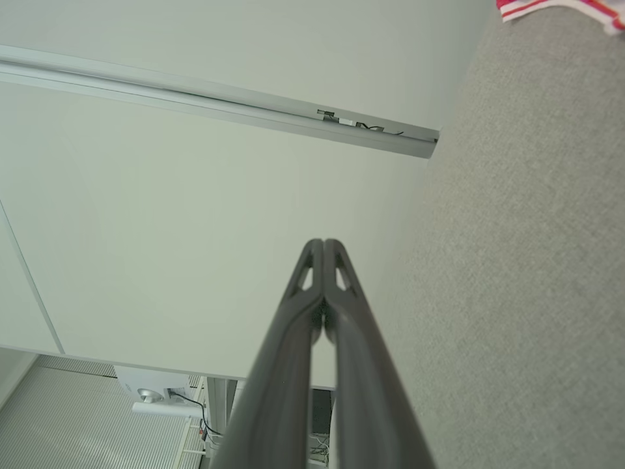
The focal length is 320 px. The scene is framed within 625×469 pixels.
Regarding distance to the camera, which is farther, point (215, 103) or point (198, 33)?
point (215, 103)

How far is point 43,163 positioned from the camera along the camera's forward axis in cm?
74.7

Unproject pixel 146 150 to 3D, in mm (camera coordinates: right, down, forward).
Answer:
(-369, -189, 715)

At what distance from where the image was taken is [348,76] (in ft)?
1.985

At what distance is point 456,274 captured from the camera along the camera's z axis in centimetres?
26.9

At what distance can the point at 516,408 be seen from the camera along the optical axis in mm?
185

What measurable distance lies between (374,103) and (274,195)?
30.5 cm

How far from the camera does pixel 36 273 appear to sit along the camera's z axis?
0.966m

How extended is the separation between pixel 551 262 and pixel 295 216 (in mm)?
656

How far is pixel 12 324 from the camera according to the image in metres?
1.129

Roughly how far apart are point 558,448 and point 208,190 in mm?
753

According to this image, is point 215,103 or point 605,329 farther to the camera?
point 215,103

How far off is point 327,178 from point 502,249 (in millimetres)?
546

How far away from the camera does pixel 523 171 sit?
0.679 ft

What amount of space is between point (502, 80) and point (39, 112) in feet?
2.817

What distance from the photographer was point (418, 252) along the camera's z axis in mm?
364

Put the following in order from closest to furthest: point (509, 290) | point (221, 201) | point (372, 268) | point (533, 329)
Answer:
point (533, 329)
point (509, 290)
point (221, 201)
point (372, 268)

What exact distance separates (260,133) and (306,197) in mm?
180

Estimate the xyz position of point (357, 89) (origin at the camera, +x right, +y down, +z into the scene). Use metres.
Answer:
(0.088, -0.287, 0.618)

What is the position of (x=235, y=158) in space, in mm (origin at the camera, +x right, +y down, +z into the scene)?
(-172, -171, 714)

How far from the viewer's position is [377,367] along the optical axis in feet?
0.199

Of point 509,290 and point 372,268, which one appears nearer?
point 509,290

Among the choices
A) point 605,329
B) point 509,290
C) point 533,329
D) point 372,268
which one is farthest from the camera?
point 372,268
